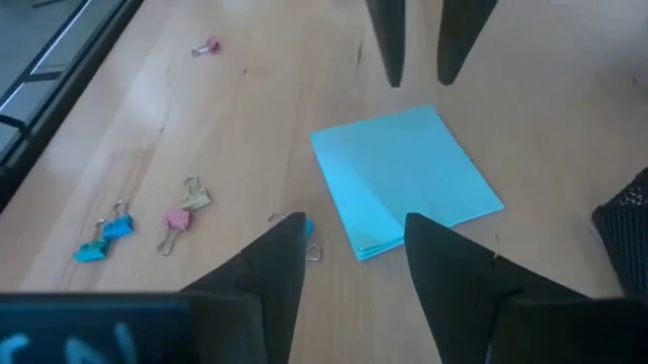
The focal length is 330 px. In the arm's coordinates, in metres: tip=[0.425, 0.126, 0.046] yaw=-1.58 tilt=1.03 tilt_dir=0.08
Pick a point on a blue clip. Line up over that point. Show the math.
Blue clip: at (117, 228)
Spot straight below the gripper: (361, 289)
Gap right in the picture ≈ -0.128 m
Gap up in the picture ≈ 0.037 m
Picture right, in the arm's axes = (cos(yaw), sin(yaw)) = (cos(-1.58), sin(-1.58)) = (-0.009, -1.000)
Picture up, in the arm's axes = (-sin(yaw), cos(yaw)) = (1.000, -0.009)
Move = gap right · picture right + gap up · picture up = -0.128 · (-0.009, -1.000) + 0.037 · (1.000, -0.009) = (0.038, 0.128) m
New position = tip + move = (0.425, 0.126) + (0.038, 0.128) = (0.463, 0.254) m
Distance to move = √(0.038² + 0.128²) = 0.134 m
Lined up already (within 0.02 m)? 0.134 ≥ 0.02, so no
